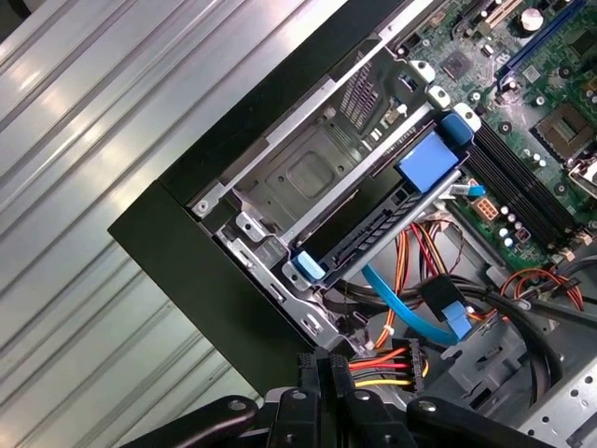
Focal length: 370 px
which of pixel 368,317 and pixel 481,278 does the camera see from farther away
pixel 481,278
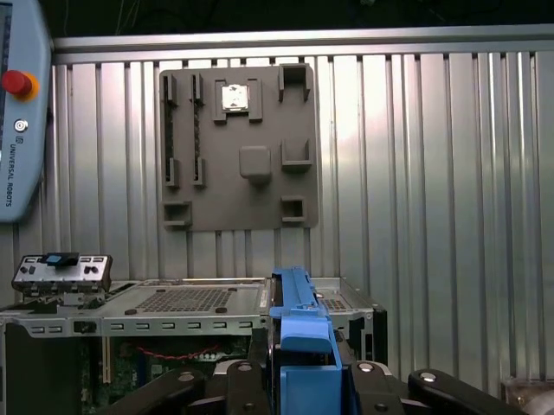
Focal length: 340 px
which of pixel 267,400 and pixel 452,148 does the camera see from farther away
pixel 452,148
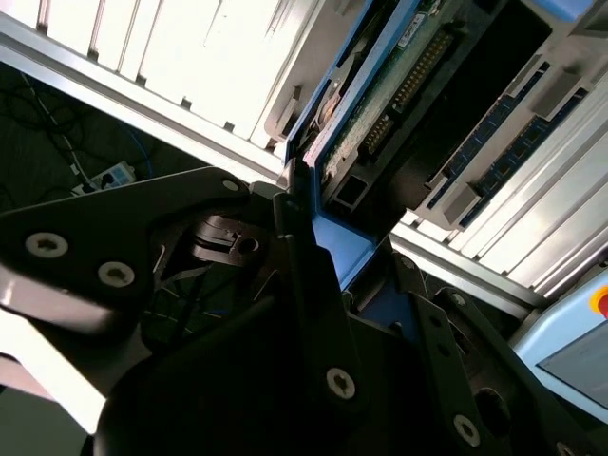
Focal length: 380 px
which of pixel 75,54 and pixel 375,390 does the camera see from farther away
pixel 75,54
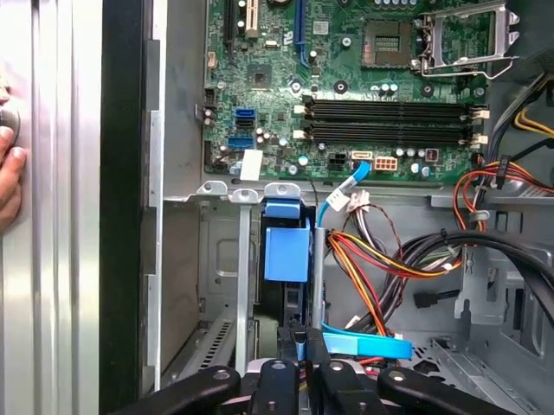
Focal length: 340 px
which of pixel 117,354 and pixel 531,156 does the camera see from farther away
pixel 531,156
